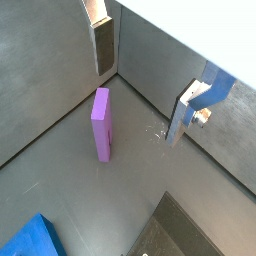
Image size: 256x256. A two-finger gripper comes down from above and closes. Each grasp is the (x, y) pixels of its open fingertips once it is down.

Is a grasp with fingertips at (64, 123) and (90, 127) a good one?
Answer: No

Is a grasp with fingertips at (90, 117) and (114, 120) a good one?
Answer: Yes

